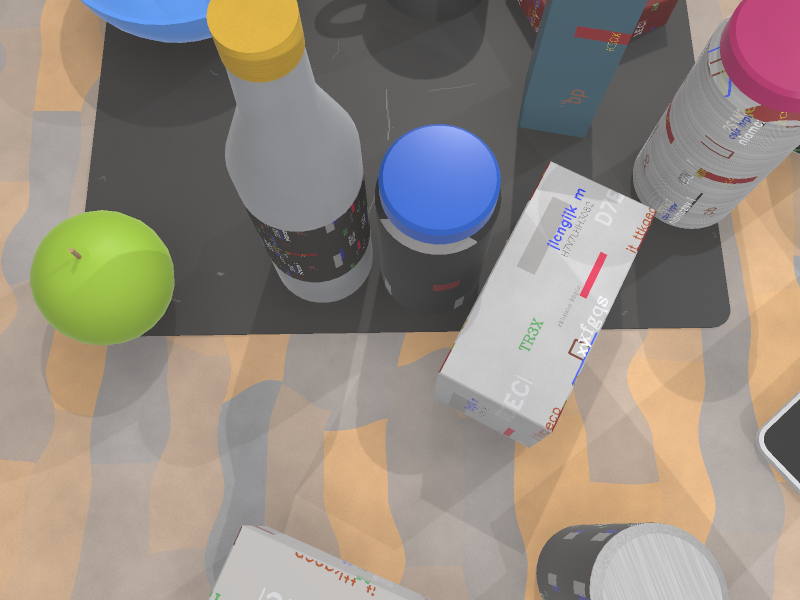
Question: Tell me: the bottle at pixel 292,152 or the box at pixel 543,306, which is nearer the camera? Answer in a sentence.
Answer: In this photo, of the bottle at pixel 292,152 and the box at pixel 543,306, the one closer to the camera is the bottle.

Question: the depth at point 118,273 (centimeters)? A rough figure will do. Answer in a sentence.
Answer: In camera coordinates, point 118,273 has a depth of 40 cm.

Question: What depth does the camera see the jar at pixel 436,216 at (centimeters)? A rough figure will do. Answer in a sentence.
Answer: The jar at pixel 436,216 has a depth from the camera of 34 cm.

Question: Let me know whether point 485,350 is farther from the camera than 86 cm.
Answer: No

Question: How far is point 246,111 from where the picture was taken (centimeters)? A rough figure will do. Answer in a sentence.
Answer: The z-distance from the camera to point 246,111 is 28 cm.

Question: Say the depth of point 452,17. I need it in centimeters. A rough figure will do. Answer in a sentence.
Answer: From the lens, point 452,17 is about 52 cm away.

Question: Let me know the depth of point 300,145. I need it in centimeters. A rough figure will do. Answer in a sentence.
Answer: The depth of point 300,145 is 30 cm.

